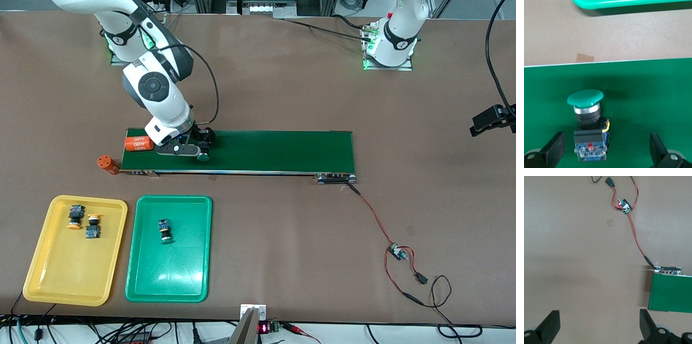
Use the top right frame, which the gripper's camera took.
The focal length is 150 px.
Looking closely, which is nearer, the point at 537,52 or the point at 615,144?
the point at 615,144

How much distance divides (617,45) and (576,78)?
0.309 ft

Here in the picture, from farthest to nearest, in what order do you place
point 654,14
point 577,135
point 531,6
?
1. point 531,6
2. point 654,14
3. point 577,135

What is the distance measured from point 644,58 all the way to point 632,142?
12.9 centimetres

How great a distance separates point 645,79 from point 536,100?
13.8 centimetres

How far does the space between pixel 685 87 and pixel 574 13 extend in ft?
0.646

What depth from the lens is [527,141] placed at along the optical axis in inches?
7.90

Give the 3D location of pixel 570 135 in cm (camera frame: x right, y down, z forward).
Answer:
(-4.8, 6.7, 19.1)

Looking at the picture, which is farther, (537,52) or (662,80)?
(537,52)

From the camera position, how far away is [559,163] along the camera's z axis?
0.200 metres

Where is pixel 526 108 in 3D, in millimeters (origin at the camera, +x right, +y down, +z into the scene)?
(-104, 32, 192)

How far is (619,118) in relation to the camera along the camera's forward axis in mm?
179

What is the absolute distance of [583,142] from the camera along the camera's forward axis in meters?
0.155

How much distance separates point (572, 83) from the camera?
0.585 ft

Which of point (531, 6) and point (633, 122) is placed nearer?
point (633, 122)

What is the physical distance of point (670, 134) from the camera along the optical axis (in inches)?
6.85

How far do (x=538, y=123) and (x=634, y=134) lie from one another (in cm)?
12.6

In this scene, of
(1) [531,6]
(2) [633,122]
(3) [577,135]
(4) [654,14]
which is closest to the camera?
(3) [577,135]

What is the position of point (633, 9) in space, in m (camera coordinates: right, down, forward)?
(0.039, -0.115, 0.218)

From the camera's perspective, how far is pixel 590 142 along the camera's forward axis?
0.155 metres

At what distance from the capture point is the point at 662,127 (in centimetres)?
17.4

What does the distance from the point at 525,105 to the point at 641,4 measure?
206 millimetres

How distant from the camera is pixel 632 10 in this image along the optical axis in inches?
8.62
